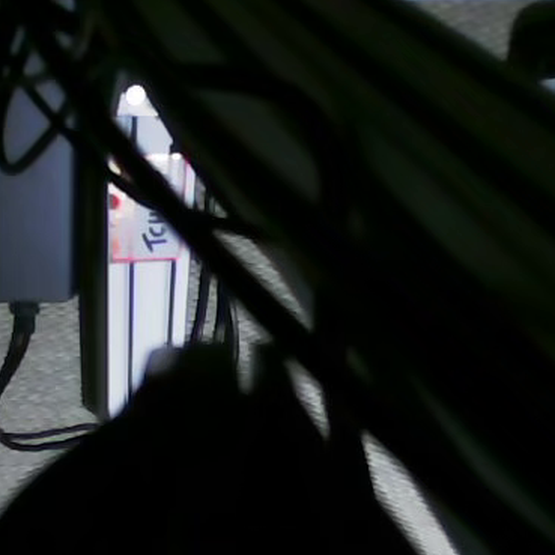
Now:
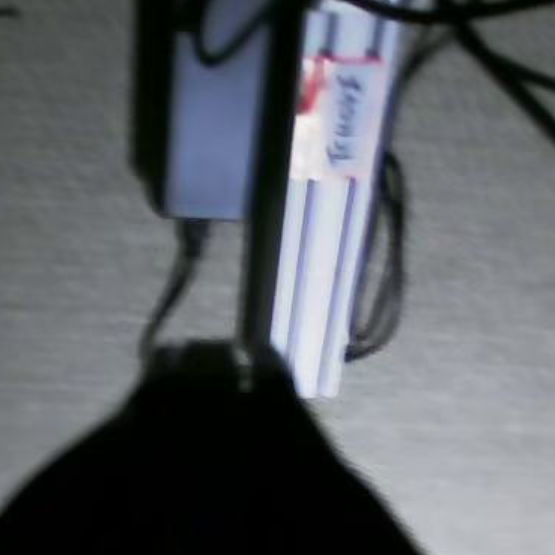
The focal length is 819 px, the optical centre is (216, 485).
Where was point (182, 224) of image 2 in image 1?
[9, 304]
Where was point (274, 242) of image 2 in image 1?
[102, 316]
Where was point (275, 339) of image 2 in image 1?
[113, 408]
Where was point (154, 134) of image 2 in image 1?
out of view
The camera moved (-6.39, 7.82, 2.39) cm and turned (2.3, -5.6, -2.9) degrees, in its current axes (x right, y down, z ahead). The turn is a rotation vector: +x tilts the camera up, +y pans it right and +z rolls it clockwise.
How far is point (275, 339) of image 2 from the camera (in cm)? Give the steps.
In image 1: (113, 408)
Lens distortion: small
With the camera's turn undone = (113, 408) rotated by (-2.3, 5.6, 2.9) degrees = (197, 438)
Disparity in y = 438 - 339 = 99 px
Pixels from centre = 438 - 485 = -47 px
Depth = (focal length * move down - pixels from centre * move ahead) / disparity = (819 * 7.82 - (-47) * 2.39) / 99 = (6404.58 - (-112.33)) / 99 = 6516.91 / 99 = 65.8 cm
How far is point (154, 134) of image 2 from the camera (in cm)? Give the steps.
In image 1: out of view, so can't triangulate
Estimated depth ~ 58.2 cm
